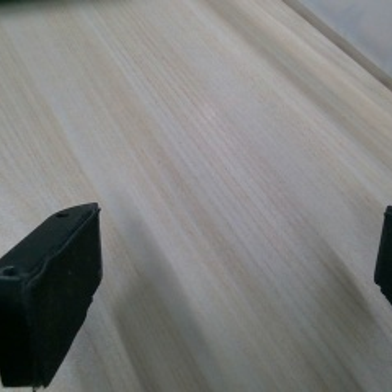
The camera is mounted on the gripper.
Estimate the camera's range to the surface at (170,31). Give it in mm. -> approximately 159 millimeters
Give the depth of the surface at (164,209) relative to the camera. Give it in mm. -> approximately 123 millimeters
How far is the surface at (152,371) away from the surface at (276,288) (mm)? -> approximately 44 millimeters
If you measured straight from the surface at (165,306) to the surface at (172,84) with a ruler, what would you get (mm)? -> approximately 88 millimeters
Order the surface at (88,38) and the surface at (165,306) by distance to the camera: which is closest? -> the surface at (165,306)
